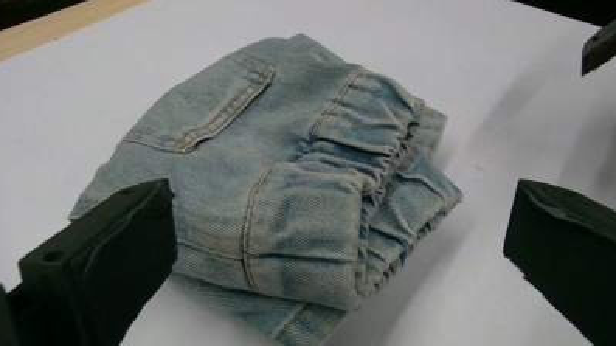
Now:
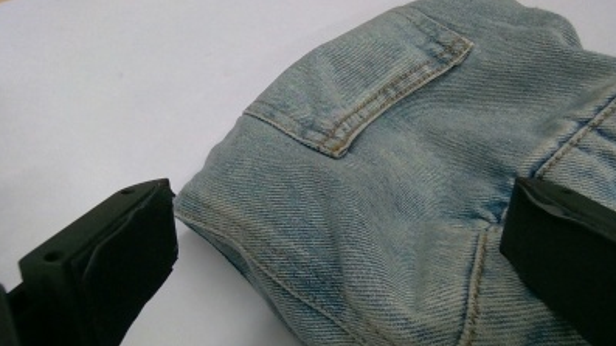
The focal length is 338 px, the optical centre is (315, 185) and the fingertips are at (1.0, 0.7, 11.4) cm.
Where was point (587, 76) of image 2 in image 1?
[337, 76]
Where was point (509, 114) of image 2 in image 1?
[304, 107]
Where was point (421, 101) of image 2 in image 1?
[253, 113]
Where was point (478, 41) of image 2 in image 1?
[277, 66]
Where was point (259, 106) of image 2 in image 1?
[131, 133]
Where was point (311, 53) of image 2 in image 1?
[166, 93]
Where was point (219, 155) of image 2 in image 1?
[104, 170]
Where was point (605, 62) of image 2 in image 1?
[343, 67]
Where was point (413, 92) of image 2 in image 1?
[245, 107]
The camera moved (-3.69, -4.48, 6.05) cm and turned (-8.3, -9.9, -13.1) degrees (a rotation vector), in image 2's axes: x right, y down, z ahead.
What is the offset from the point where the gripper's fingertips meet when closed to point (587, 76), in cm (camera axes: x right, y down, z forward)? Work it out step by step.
Match in image 1: (337, 76)
Lens distortion: small
Without the rotation = (337, 76) rotated by (8.3, 9.9, 13.1) degrees = (432, 30)
Disparity in x = 432 - 587 = -155 px
Pixels from centre = 432 - 315 = 117 px
Depth = (focal length · move right - pixels from centre · move ahead) / disparity = (338 · (-3.69) - 117 · 6.05) / (-155) = (-1247.22 - 707.85) / (-155) = -1955.07 / (-155) = 12.6 cm
Right of the camera ≈ 10.3 cm
Down from the camera ≈ -4.1 cm
Offset = (right, down, depth) - fingertips = (10.3, -4.1, 12.6) - (1.0, 0.7, 11.4) = (9.3, -4.8, 1.2) cm
Would the fingertips close on that exact spot? no
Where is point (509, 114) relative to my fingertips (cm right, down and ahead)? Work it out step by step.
Match in image 1: (304, 107)
Lens distortion: small
Without the rotation = (304, 107) rotated by (8.3, 9.9, 13.1) degrees = (388, 58)
Disparity in x = 388 - 509 = -121 px
Pixels from centre = 388 - 315 = 73 px
Depth = (focal length · move right - pixels from centre · move ahead) / disparity = (338 · (-3.69) - 73 · 6.05) / (-121) = (-1247.22 - 441.65) / (-121) = -1688.87 / (-121) = 14.0 cm
Right of the camera = (x - centre x) · depth / focal length = (509 - 315) · 14.0 / 338 = 8.0 cm
Down from the camera = (y - centre y) · depth / focal length = (114 - 185) · 14.0 / 338 = -2.9 cm
Offset = (right, down, depth) - fingertips = (8.0, -2.9, 14.0) - (1.0, 0.7, 11.4) = (7.0, -3.6, 2.6) cm
Would the fingertips close on that exact spot? no
